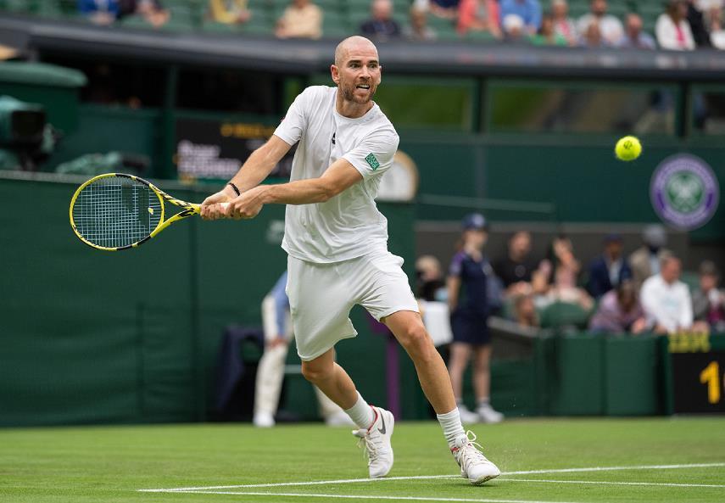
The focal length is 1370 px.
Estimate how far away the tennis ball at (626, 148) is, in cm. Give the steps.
Endpoints: (614, 148), (642, 148)
Physical span: about 17.0 cm
Apparent span = 642 - 614 = 28 px
Depth = focal length * physical span / apparent span = 1370 * 17.0 / 28 = 831.8 cm
